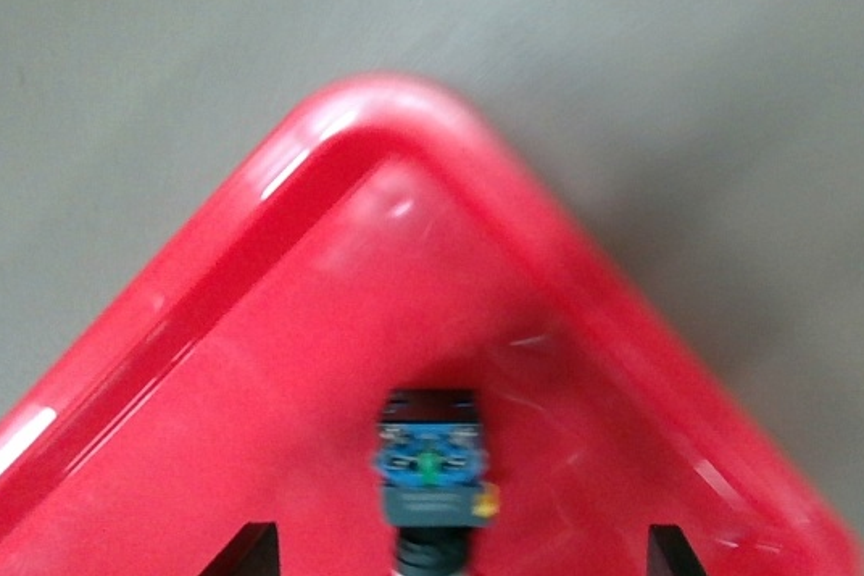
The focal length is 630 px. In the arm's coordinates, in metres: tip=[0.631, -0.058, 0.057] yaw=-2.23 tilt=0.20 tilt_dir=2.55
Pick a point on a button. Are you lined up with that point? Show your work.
Button: at (431, 486)
Where the gripper would land: (470, 463)
Gap right in the picture: about -0.012 m
Gap up in the picture: about -0.008 m
Picture right, in the arm's axes = (cos(yaw), sin(yaw)) = (cos(-2.23), sin(-2.23)) = (-0.612, -0.790)
Picture up, in the arm's axes = (-sin(yaw), cos(yaw)) = (0.790, -0.612)
Move = gap right * picture right + gap up * picture up = -0.012 * (-0.612, -0.790) + (-0.008) * (0.790, -0.612) = (0.001, 0.014) m
Goal = tip + move = (0.631, -0.058) + (0.001, 0.014) = (0.632, -0.044) m
Length of the move = sqrt(0.001^2 + 0.014^2) = 0.014 m
Lined up (within 0.02 m)? 0.014 < 0.02, so yes
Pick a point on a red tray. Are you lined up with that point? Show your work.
Red tray: at (228, 442)
Where the gripper would land: (470, 463)
Gap right in the picture: about -0.089 m
Gap up in the picture: about -0.006 m (as if seen from straight overhead; perspective puts the point's pixel above the landing spot)
Picture right, in the arm's axes = (cos(yaw), sin(yaw)) = (cos(-2.23), sin(-2.23)) = (-0.612, -0.790)
Picture up, in the arm's axes = (-sin(yaw), cos(yaw)) = (0.790, -0.612)
Move = gap right * picture right + gap up * picture up = -0.089 * (-0.612, -0.790) + (-0.006) * (0.790, -0.612) = (0.050, 0.074) m
Goal = tip + move = (0.631, -0.058) + (0.050, 0.074) = (0.681, 0.016) m
Length of the move = sqrt(0.050^2 + 0.074^2) = 0.089 m
Lined up (within 0.02 m)? 0.089 >= 0.02, so no
